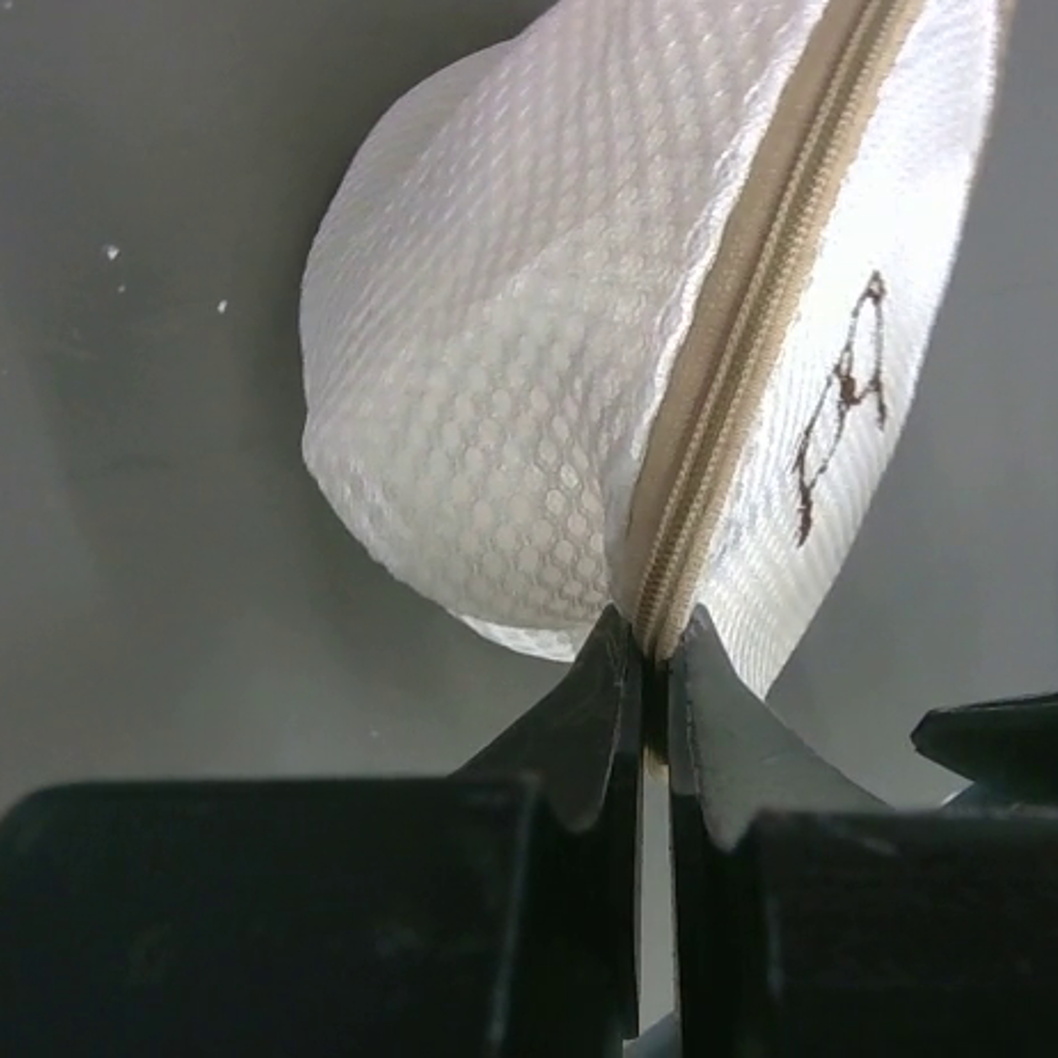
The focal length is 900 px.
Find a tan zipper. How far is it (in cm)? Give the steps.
Position in the image: (747, 301)
Opposite edges: (707, 271), (795, 305)
Span in pixels = √((795 − 707)² + (305 − 271)²) = 94 px
True span ≈ 1.1 cm
Distance from the camera = focal length × true span ÷ span in pixels = 900 × 1.1 ÷ 94 = 10.5 cm
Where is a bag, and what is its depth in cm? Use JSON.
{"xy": [626, 278], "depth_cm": 11.4}
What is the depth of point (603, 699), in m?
0.100
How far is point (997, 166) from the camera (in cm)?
34.6
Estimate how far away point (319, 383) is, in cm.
15.8
